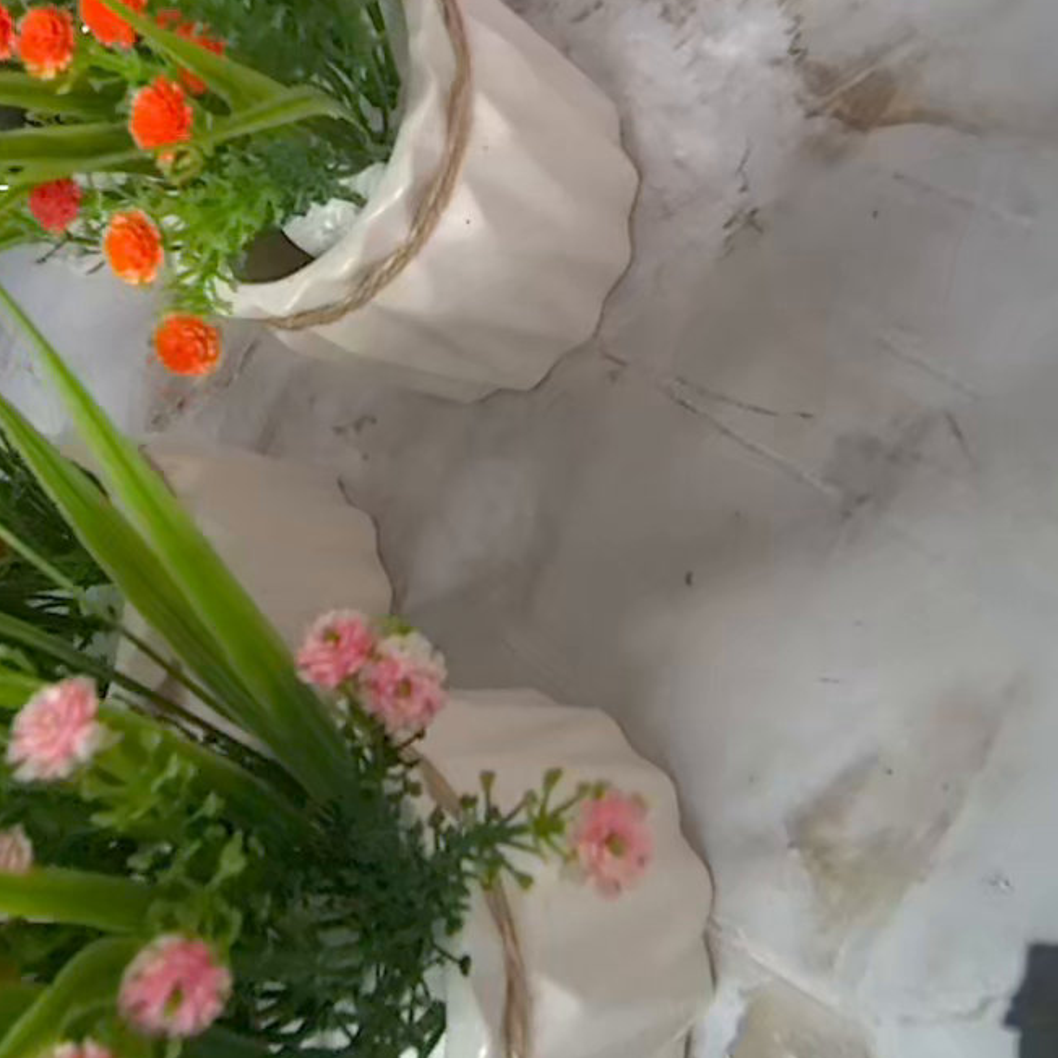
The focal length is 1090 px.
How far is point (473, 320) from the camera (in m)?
0.246
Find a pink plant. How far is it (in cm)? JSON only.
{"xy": [174, 990], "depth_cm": 10.4}
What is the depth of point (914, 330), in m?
0.227
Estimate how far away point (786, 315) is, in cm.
24.5
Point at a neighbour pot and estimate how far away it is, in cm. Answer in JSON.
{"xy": [455, 288], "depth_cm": 23.6}
